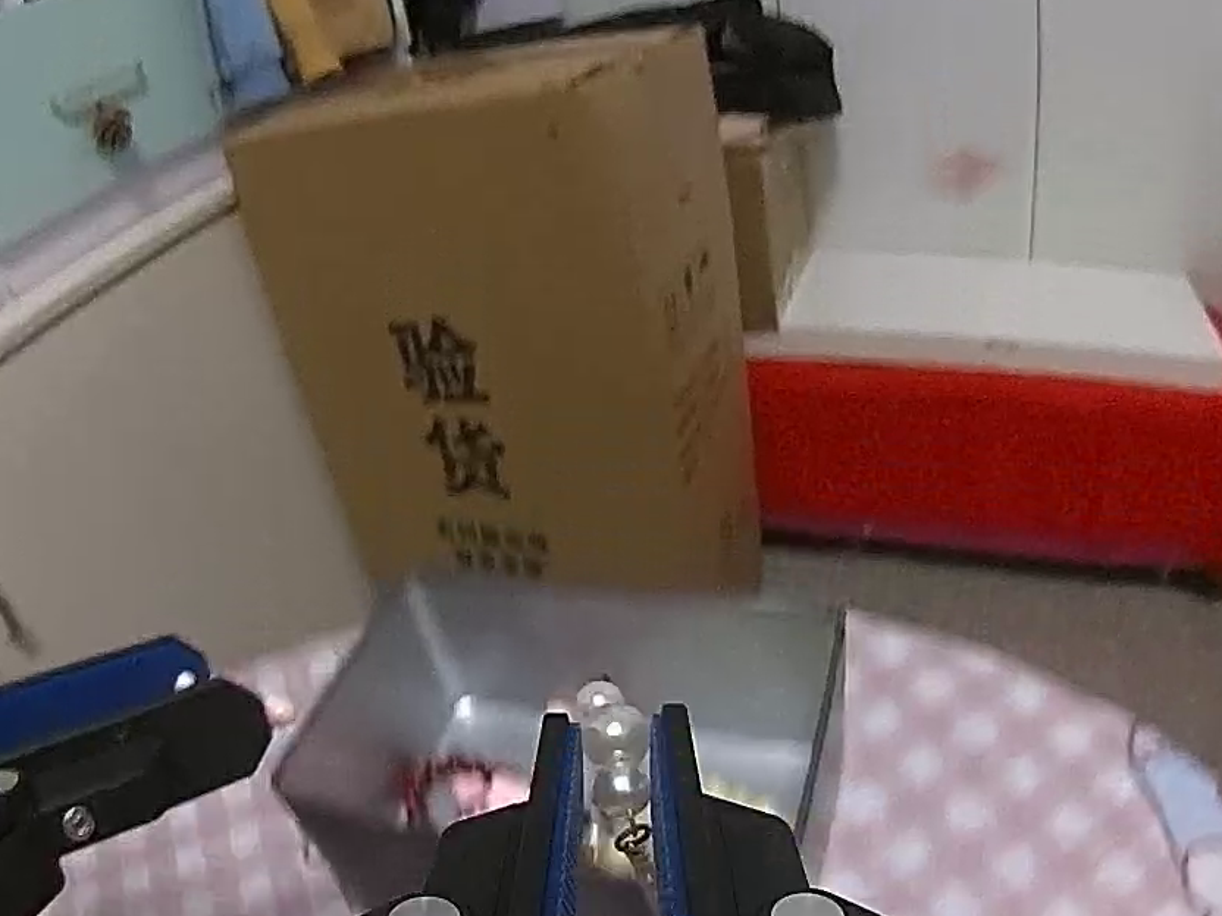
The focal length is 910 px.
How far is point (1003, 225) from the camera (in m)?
1.302
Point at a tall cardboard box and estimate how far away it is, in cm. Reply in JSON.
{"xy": [489, 244], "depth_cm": 81.0}
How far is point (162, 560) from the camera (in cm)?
88.7
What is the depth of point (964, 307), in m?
1.209
